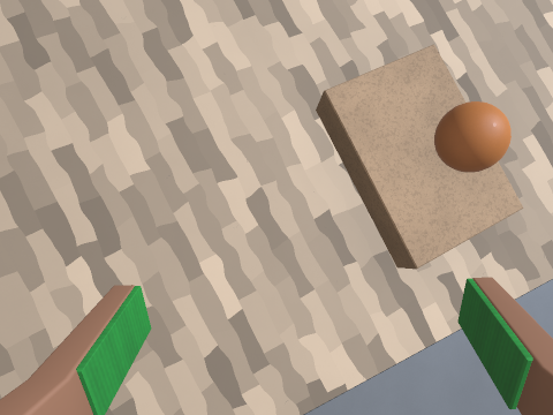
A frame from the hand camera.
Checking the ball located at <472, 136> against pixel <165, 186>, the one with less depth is the ball located at <472, 136>.
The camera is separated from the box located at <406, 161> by 8.8 in.
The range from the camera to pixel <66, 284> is 9.1 in.
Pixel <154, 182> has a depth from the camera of 9.6 in.
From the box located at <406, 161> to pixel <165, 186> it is 6.4 in.
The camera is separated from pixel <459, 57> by 10.8 in.
